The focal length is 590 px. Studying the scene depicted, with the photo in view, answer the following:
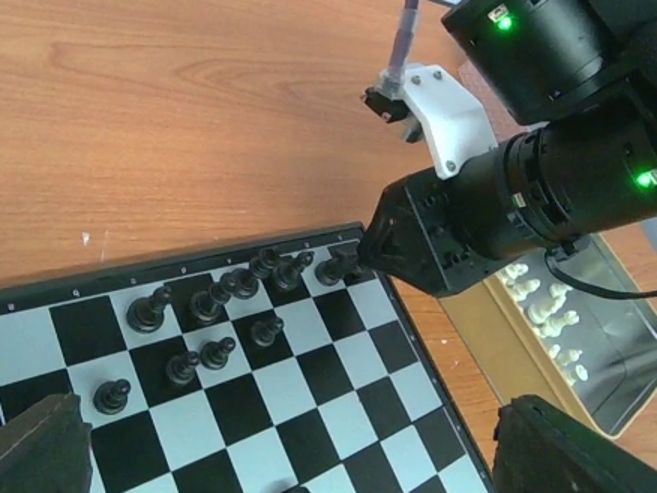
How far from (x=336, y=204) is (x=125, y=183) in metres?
0.168

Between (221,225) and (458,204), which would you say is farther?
(221,225)

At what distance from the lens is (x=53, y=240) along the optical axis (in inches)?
12.42

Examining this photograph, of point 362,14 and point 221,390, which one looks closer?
point 221,390

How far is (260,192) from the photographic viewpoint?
0.421 m

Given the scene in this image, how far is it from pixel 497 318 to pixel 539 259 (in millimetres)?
151

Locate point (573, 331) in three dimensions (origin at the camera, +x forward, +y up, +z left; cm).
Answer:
(53.8, -7.5, -21.6)

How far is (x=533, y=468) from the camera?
0.085 metres

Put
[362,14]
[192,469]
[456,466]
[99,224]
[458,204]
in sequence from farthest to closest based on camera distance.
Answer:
[362,14]
[456,466]
[99,224]
[458,204]
[192,469]

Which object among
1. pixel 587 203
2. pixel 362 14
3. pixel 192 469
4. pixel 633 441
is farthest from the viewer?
pixel 362 14

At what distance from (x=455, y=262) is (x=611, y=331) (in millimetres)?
326

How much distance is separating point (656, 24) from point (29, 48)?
1.160ft

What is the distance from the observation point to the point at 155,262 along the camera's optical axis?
1.071 ft

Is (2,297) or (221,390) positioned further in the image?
(221,390)

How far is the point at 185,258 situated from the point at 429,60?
444mm

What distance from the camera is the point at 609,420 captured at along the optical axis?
0.460 metres

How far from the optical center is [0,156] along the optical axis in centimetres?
32.0

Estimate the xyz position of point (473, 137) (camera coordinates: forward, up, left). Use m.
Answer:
(0.327, 0.061, -0.079)

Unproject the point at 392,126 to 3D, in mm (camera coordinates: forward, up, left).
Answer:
(558, 114, -60)

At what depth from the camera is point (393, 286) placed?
0.429 meters

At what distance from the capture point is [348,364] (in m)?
0.370

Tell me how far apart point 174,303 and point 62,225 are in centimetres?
7.9

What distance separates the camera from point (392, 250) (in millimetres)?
379
